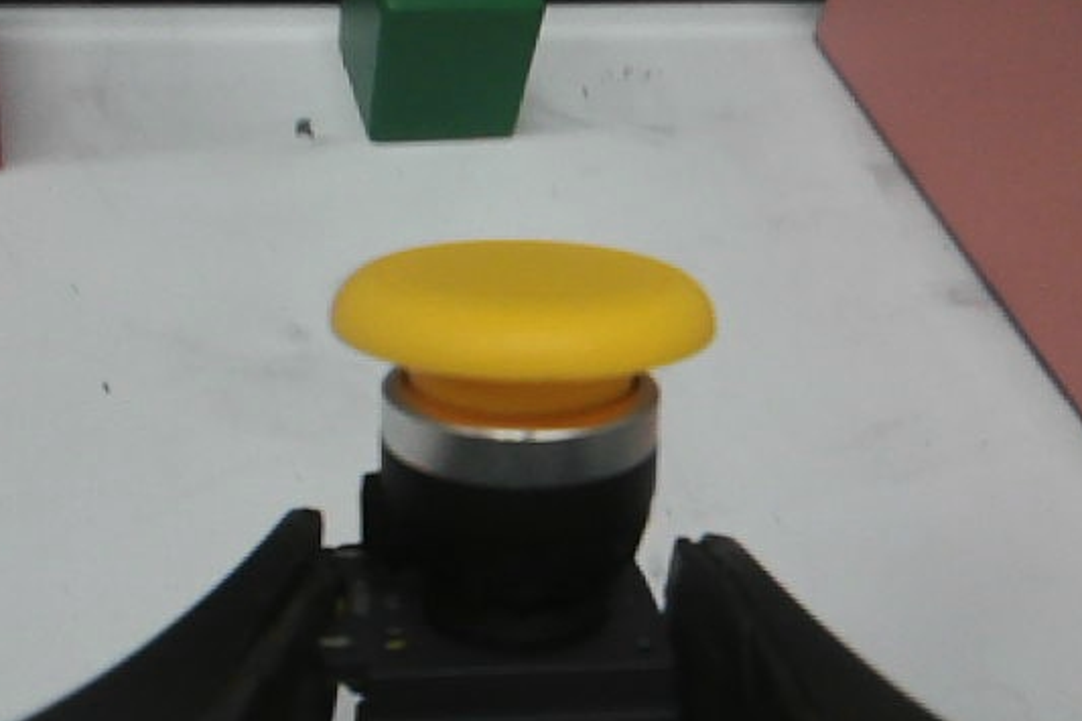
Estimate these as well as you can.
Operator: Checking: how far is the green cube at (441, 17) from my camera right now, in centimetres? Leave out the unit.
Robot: 28.1
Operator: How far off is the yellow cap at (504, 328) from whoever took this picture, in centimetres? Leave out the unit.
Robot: 9.8
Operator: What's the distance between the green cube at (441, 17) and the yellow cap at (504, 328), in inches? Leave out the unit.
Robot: 8.1
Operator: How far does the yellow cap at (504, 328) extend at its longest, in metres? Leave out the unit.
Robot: 0.041
